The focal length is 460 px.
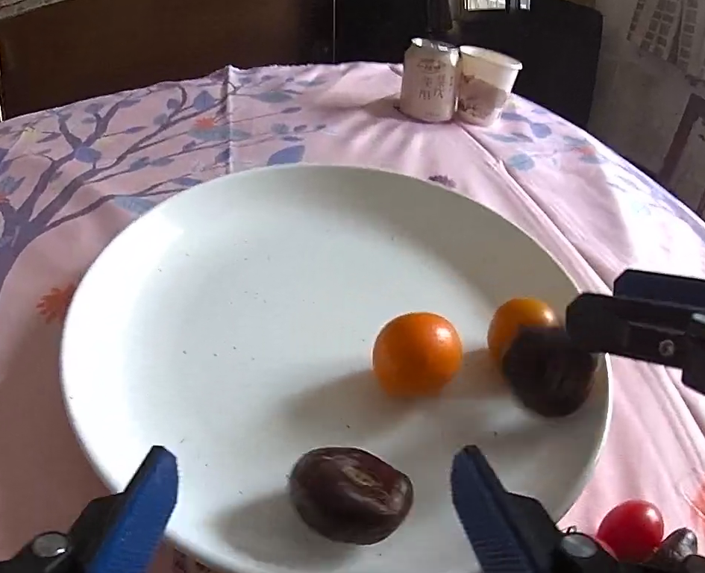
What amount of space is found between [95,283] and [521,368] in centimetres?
19.9

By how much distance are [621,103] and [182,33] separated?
55.75 inches

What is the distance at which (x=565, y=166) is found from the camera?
440 mm

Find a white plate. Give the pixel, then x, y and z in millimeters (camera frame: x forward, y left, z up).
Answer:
(246,295), at (241, 56, -4)

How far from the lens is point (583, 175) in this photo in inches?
16.63

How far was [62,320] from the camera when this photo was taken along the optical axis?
8.68 inches

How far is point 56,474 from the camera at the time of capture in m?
0.155

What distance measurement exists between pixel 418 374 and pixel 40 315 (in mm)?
212

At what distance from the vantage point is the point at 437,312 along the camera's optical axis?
0.249 m

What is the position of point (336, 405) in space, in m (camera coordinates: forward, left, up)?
(0.197, 0.007, -0.052)

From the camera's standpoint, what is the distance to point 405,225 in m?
0.294

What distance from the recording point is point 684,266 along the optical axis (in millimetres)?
333

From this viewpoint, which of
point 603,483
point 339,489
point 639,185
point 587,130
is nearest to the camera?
point 339,489

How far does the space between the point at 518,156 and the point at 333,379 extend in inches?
13.60

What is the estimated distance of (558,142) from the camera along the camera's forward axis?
482 mm

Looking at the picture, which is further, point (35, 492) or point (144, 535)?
point (35, 492)

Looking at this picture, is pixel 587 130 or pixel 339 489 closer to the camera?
pixel 339 489

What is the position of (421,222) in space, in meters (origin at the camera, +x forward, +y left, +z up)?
(0.293, -0.045, 0.041)
